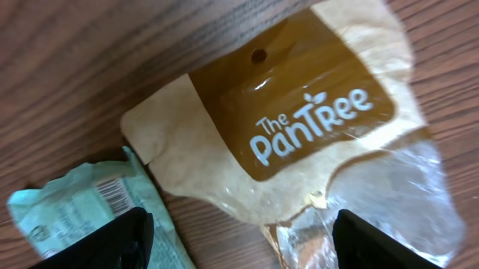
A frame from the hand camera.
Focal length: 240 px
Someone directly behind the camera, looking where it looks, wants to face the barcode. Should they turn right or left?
left
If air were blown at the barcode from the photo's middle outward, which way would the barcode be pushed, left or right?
left
